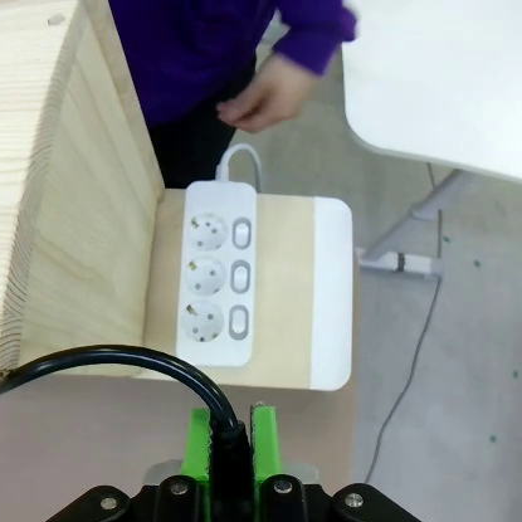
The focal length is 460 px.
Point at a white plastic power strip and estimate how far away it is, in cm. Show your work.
Location: (219, 223)
Edge pixels: (213, 366), (224, 182)
Size in the image = sqrt((224 - 213)^2 + (366 - 182)^2) = 184 px
Actual size: about 17.6 cm
Distance from the camera = focal length * actual size / size in the image = 460 * 17.6 / 184 = 44.0 cm
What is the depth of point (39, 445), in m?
0.476
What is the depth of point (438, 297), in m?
1.426
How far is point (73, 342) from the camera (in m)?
0.239
